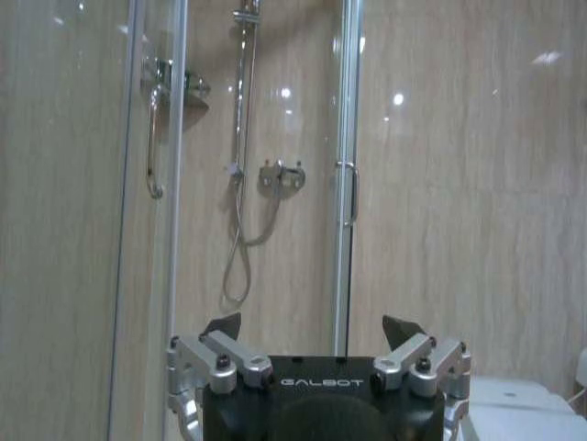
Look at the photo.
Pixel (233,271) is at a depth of 54 in.
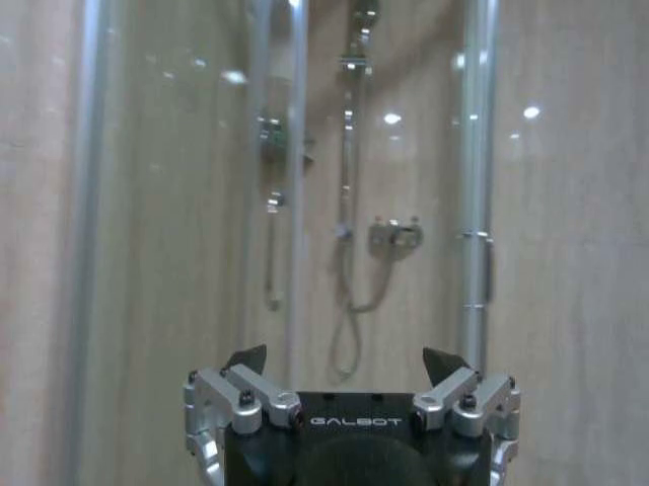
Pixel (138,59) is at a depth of 30 in.
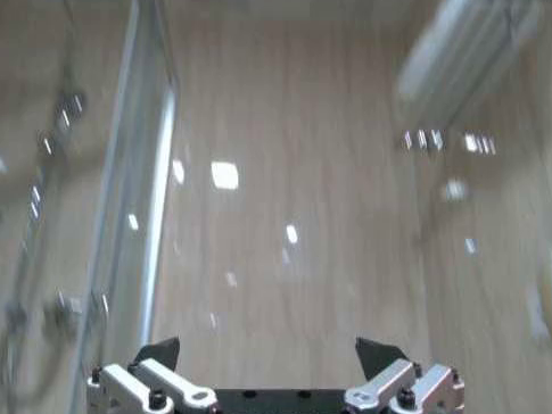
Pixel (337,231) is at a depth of 63 in.
